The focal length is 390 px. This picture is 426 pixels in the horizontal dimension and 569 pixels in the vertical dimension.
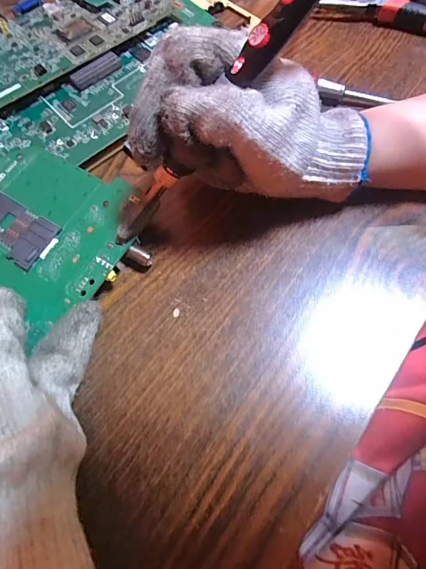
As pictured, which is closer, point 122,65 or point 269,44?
point 269,44

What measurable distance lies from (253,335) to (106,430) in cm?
8.9

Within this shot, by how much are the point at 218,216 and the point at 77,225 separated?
8.9 centimetres

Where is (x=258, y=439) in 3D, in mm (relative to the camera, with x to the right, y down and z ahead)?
(22, 74, 202)

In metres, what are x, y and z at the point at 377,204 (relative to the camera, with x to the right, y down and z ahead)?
(0.106, -0.052, 0.245)

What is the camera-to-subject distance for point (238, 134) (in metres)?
0.166

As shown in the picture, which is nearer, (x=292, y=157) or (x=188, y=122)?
(x=188, y=122)

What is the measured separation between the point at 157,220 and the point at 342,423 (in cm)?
15.7

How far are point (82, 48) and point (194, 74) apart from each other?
0.170 metres

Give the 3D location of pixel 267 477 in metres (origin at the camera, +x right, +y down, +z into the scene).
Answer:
(0.025, 0.089, 0.196)

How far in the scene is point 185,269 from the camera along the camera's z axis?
23.8 centimetres

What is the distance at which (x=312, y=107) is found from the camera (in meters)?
0.182

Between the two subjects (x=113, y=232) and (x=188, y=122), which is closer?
(x=188, y=122)

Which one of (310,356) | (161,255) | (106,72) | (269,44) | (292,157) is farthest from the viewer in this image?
(106,72)

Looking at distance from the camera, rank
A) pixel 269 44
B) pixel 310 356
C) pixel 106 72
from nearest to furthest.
pixel 269 44 < pixel 310 356 < pixel 106 72

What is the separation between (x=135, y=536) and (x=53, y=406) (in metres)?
0.067

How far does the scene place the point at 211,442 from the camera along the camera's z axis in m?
0.202

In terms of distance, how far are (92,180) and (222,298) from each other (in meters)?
0.112

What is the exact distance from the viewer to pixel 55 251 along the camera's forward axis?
22.8cm

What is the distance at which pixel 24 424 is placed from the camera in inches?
6.72

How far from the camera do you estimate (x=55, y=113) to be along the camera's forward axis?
10.80 inches

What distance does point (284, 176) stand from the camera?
19.2cm

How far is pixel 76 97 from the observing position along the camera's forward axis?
280mm
